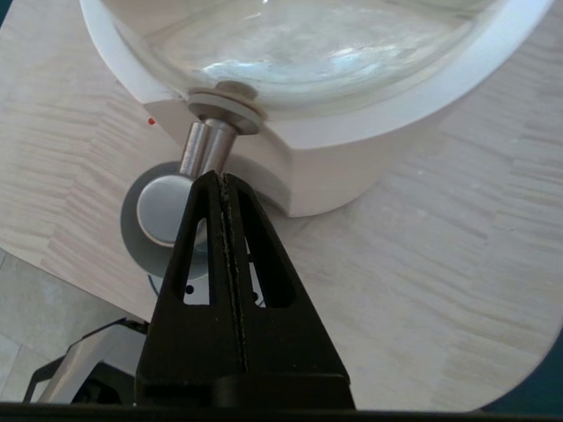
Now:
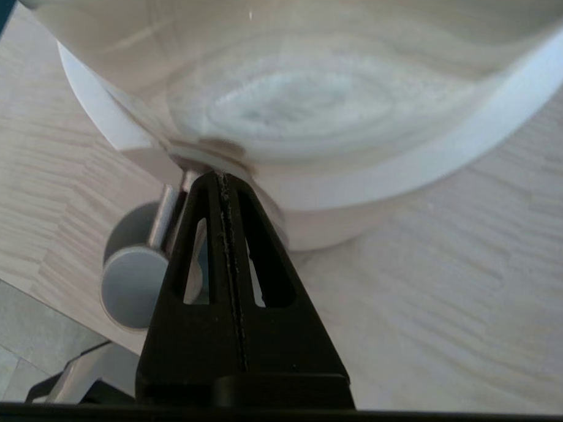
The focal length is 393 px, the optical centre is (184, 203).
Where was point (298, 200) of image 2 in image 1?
[304, 141]
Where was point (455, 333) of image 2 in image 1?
[443, 289]
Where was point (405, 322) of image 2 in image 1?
[398, 280]
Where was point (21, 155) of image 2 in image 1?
[27, 135]
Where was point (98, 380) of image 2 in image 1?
[100, 362]
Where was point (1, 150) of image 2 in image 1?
[8, 131]
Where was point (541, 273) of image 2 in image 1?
[521, 231]
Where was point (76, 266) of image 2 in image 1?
[85, 239]
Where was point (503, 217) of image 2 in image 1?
[487, 181]
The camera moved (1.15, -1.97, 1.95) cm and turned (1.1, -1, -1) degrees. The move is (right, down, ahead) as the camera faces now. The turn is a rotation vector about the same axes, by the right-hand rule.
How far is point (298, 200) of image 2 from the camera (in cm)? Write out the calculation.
In image 1: (304, 141)
Lens distortion: small
Corrected for the turn = (304, 141) rotated by (-1.1, 1, 1) degrees = (312, 151)
Shift in y = 151 - 200 = -49 px
Pixels from centre = 151 - 203 = -52 px
Depth = (focal length * move down - pixels from centre * move ahead) / shift = (393 * (-1.97) - (-52) * 1.95) / (-49) = (-774.21 - (-101.4)) / (-49) = -672.81 / (-49) = 13.7 cm
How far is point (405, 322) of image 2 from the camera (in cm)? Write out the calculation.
In image 1: (398, 280)
Lens distortion: small
Corrected for the turn = (398, 280) rotated by (-1.1, 1, 1) degrees = (406, 292)
Shift in y = 292 - 322 = -30 px
Pixels from centre = 292 - 203 = 89 px
Depth = (focal length * move down - pixels from centre * move ahead) / shift = (393 * (-1.97) - 89 * 1.95) / (-30) = (-774.21 - 173.55) / (-30) = -947.76 / (-30) = 31.6 cm
